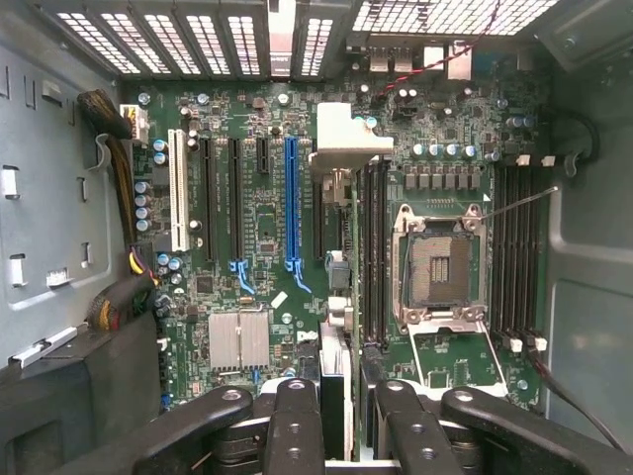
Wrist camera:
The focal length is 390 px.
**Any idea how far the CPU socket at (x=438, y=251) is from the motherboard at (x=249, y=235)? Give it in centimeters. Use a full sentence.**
Taking depth into account, the CPU socket at (x=438, y=251) and the motherboard at (x=249, y=235) are 14.7 cm apart.

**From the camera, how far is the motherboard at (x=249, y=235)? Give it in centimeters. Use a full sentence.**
The estimated depth of the motherboard at (x=249, y=235) from the camera is 29.4 cm.

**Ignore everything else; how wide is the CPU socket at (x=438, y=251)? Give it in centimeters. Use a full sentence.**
To fit around the CPU socket at (x=438, y=251), the fingers should spread 7.7 cm.

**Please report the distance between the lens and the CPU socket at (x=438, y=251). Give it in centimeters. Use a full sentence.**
Looking through the camera, the CPU socket at (x=438, y=251) is about 30.5 cm away.

